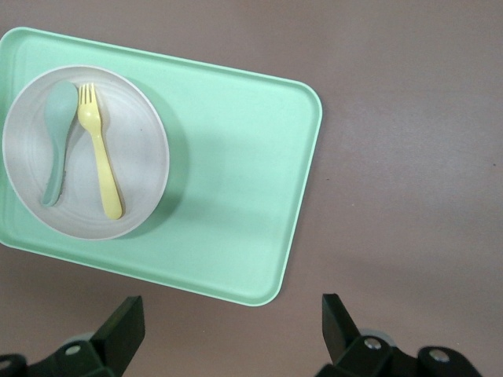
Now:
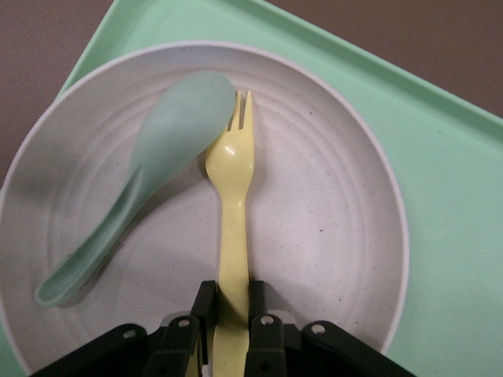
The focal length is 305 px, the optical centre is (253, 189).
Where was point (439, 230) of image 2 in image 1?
[177, 116]
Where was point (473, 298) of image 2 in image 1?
[199, 140]
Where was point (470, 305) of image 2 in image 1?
[198, 144]
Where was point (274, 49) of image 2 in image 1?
[80, 54]
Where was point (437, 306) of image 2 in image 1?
[186, 149]
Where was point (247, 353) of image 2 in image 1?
on the gripper
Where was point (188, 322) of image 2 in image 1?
on the gripper
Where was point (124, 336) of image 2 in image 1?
on the gripper
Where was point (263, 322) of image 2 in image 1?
on the gripper
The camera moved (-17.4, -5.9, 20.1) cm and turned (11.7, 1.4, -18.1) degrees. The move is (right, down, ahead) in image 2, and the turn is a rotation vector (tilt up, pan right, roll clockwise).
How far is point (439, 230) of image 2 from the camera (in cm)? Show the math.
Same point in image 1: (177, 116)
Lens distortion: small
Corrected for the turn = (177, 116) rotated by (-11.7, -1.4, 18.1) degrees = (188, 158)
Shift in x = 188 − 439 = -251 px
Pixels from centre = 188 − 253 = -65 px
Depth = (focal length × move right − pixels from centre × move ahead) / shift = (305 × (-17.4) − (-65) × 20.1) / (-251) = (-5307 − (-1306.5)) / (-251) = -4000.5 / (-251) = 15.9 cm
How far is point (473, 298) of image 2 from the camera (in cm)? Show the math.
Same point in image 1: (199, 140)
Lens distortion: small
Corrected for the turn = (199, 140) rotated by (-11.7, -1.4, 18.1) degrees = (200, 186)
Shift in x = 200 − 473 = -273 px
Pixels from centre = 200 − 253 = -53 px
Depth = (focal length × move right − pixels from centre × move ahead) / shift = (305 × (-17.4) − (-53) × 20.1) / (-273) = (-5307 − (-1065.3)) / (-273) = -4241.7 / (-273) = 15.5 cm
